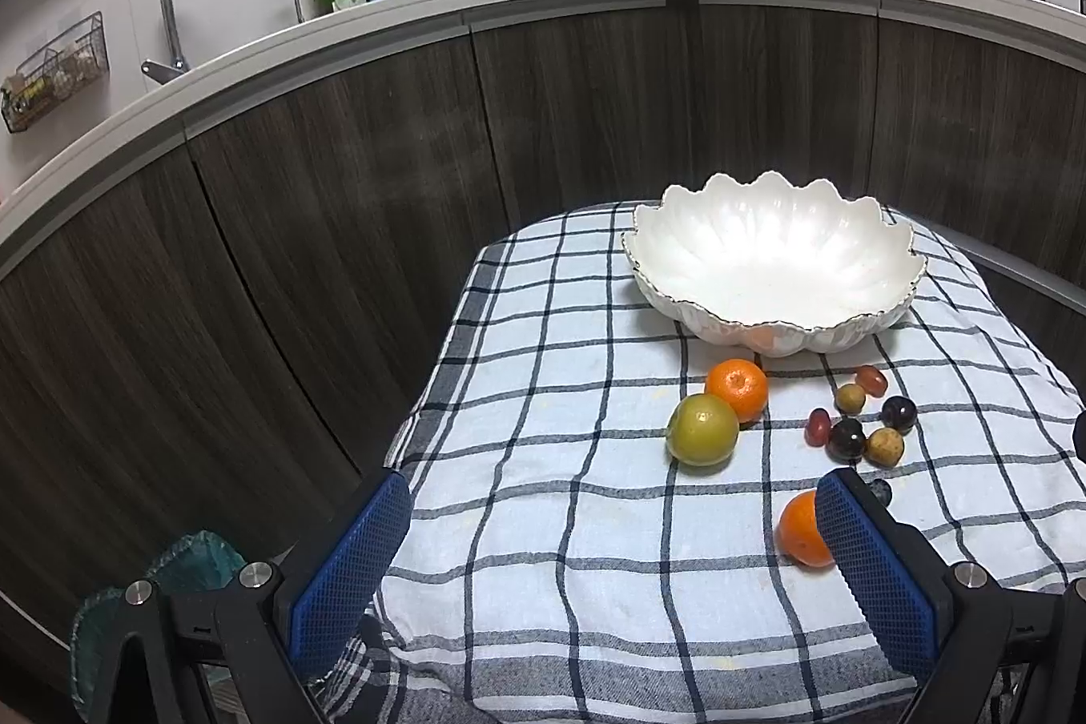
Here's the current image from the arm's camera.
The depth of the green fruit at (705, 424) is 29.8 centimeters.
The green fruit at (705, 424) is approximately 4.6 centimeters in width.
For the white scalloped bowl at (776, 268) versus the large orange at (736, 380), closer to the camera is the large orange.
